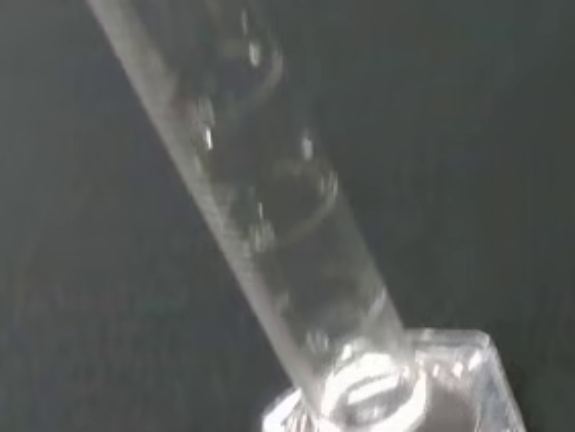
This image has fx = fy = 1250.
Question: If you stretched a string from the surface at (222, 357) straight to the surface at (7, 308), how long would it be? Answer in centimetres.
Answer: approximately 9.1 centimetres

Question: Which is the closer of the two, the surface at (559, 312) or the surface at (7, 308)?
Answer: the surface at (559, 312)

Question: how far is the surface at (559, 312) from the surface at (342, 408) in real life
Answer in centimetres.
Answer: approximately 6.0 centimetres

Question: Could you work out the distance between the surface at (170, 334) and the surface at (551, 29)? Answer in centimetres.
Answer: approximately 15.0 centimetres

